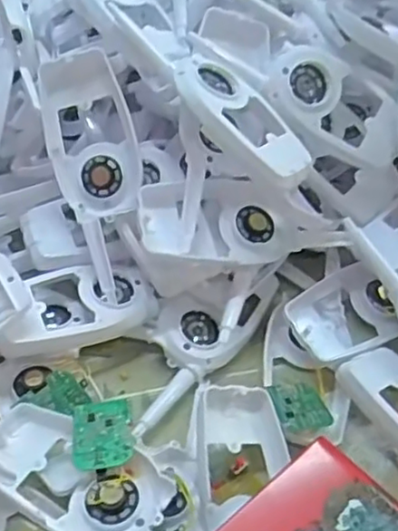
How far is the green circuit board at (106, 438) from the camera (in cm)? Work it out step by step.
Edge pixels: (104, 400), (104, 469)
True span ≈ 3.9 cm
Apparent span = 469 − 400 = 69 px
Focal length ≈ 650 px
Distance = focal length × true span / apparent span = 650 × 3.9 / 69 = 36.7 cm
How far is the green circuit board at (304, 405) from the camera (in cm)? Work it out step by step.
Edge pixels: (266, 387), (332, 423)
True span ≈ 4.7 cm
Apparent span = √((332 − 266)² + (423 − 387)²) = 75 px
Distance = focal length × true span / apparent span = 650 × 4.7 / 75 = 40.7 cm
